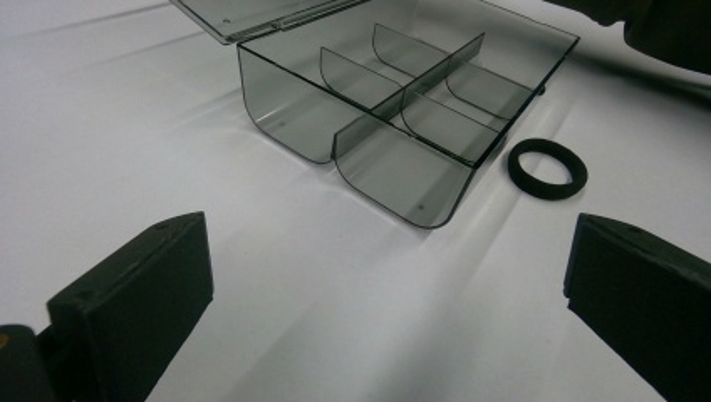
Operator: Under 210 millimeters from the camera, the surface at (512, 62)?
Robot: No.
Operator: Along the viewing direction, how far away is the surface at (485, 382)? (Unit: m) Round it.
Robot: 0.13 meters or so.
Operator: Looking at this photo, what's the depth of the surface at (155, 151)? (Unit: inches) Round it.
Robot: Roughly 7 inches.
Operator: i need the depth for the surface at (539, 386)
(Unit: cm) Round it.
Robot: 13 centimeters or so.
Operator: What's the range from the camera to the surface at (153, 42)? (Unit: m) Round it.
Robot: It's roughly 0.25 meters from the lens.
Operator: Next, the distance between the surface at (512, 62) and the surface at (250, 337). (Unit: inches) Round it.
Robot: It comes to 10 inches.
